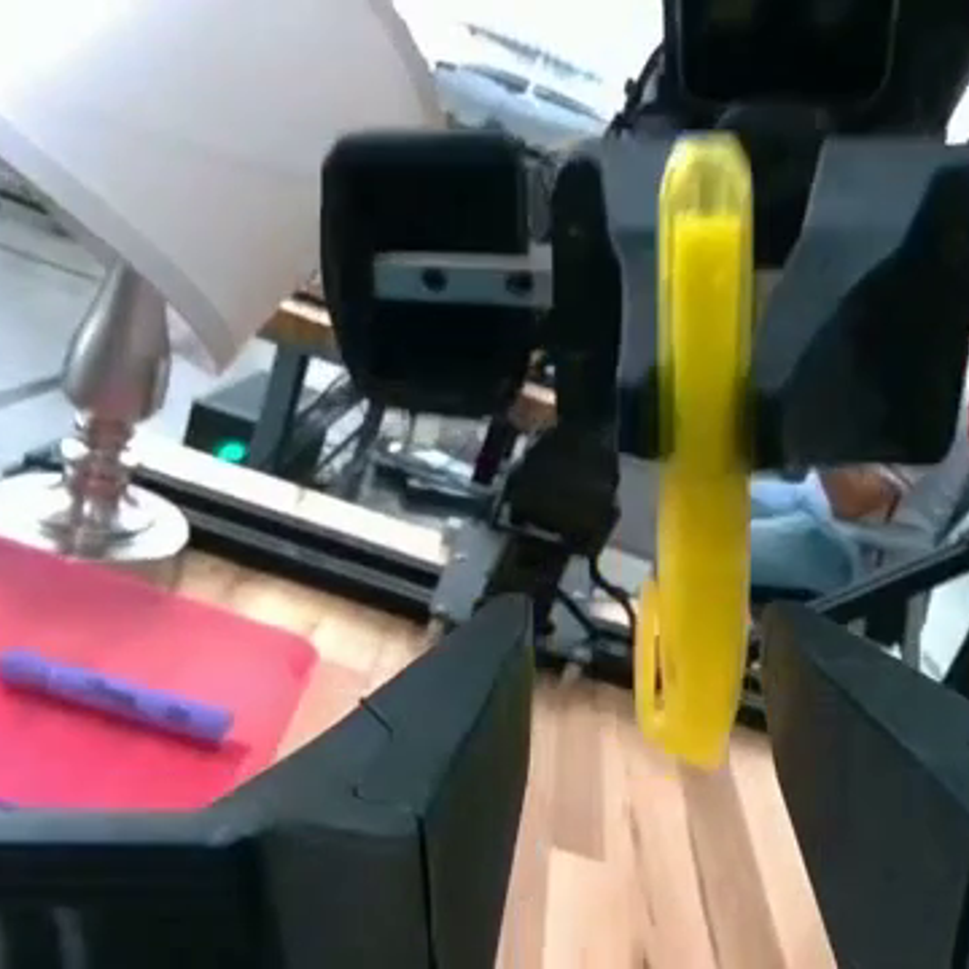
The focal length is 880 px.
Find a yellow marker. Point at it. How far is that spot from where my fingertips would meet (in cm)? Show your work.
Where the fingertips would meet: at (664, 645), depth ~ 11.0 cm
Yellow marker: at (698, 429), depth ~ 10.5 cm
Ahead = object depth - fingertip depth = 10.5 - 11.0 = -0.5 cm
Right of the fingertips ~ 0.4 cm
Down from the fingertips ~ -2.7 cm
Total distance = sqrt(ahead**2 + right**2 + down**2) = sqrt((-0.5)**2 + 0.4**2 + (-2.7)**2) = 2.8 cm
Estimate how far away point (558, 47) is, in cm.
369.3
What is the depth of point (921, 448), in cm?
16.4
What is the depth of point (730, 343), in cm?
10.2
